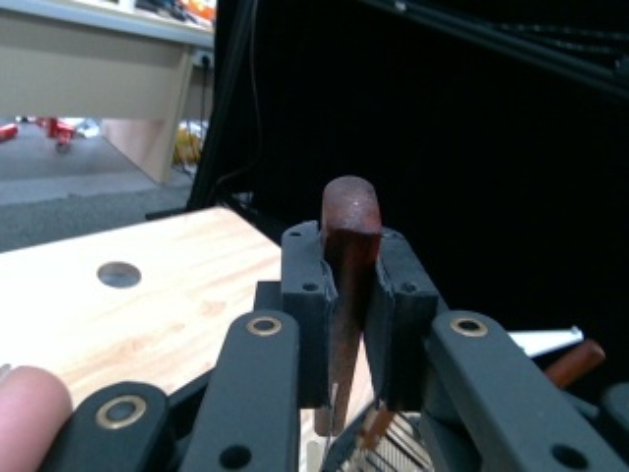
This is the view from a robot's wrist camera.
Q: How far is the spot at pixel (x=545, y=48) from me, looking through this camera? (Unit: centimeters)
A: 100.2 centimeters
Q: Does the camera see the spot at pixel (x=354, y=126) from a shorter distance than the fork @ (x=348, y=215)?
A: No
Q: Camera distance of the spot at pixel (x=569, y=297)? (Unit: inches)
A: 44.2 inches
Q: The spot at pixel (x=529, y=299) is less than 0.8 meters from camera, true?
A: No
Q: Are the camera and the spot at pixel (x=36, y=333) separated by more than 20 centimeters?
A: Yes
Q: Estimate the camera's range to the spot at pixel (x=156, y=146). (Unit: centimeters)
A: 203.7 centimeters
